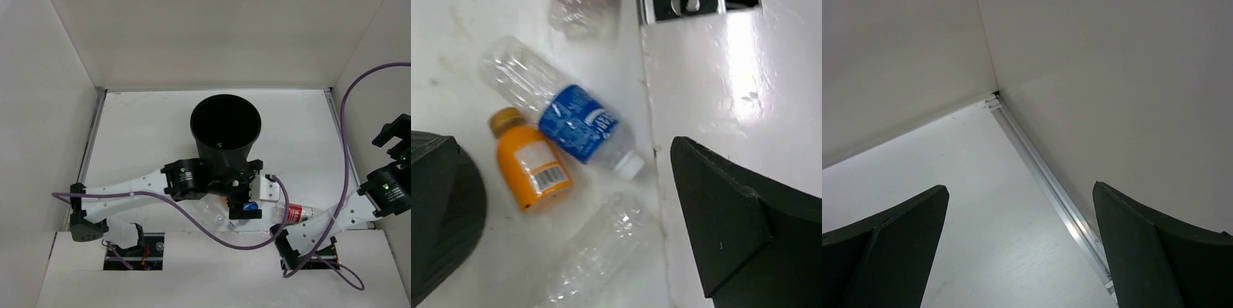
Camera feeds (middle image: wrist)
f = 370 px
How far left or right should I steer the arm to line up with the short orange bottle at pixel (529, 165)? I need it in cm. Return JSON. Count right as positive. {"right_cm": -5}
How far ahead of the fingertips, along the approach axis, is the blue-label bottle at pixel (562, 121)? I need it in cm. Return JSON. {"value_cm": 14}
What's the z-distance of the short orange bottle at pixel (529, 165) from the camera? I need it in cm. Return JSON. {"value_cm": 37}
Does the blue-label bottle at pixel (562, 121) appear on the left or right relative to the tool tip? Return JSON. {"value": "left"}
